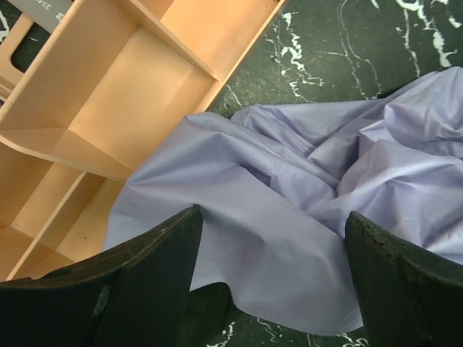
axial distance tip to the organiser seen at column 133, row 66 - 9 cm
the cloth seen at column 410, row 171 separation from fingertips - 7 cm
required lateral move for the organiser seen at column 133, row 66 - left
